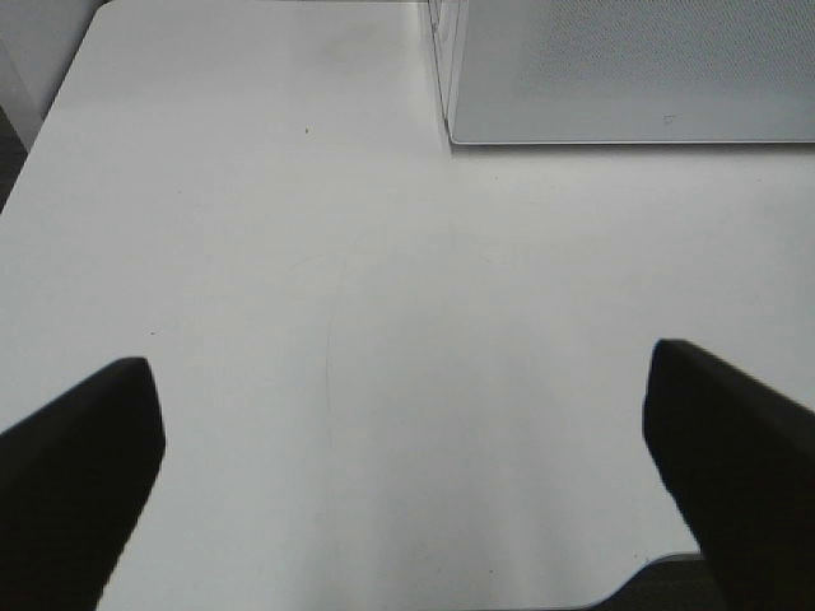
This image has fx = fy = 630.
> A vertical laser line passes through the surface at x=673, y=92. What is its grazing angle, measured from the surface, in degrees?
about 0°
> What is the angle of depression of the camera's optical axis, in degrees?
about 54°
